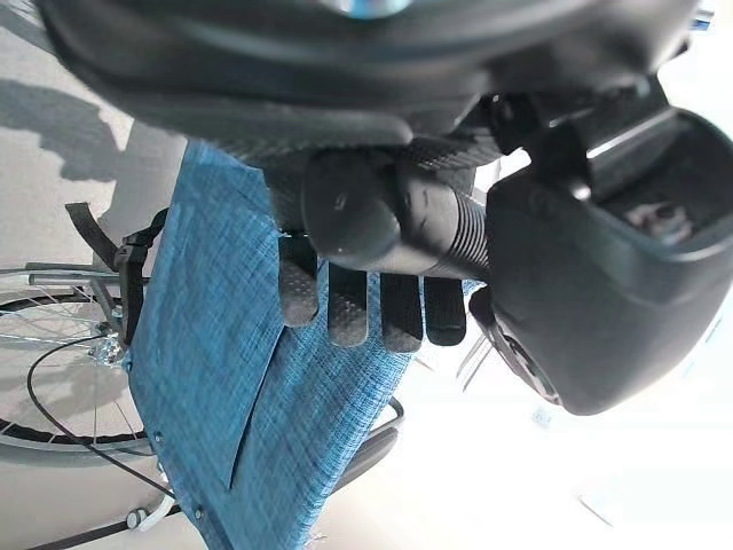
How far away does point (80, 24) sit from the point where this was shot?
Around 3.8 centimeters
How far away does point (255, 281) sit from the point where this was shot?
Around 27.3 centimeters
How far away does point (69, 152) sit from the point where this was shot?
Around 60.3 centimeters
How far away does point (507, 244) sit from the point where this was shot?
Around 6.8 centimeters
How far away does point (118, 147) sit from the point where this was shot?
Around 64.9 centimeters
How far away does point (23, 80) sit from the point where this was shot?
Around 51.9 centimeters
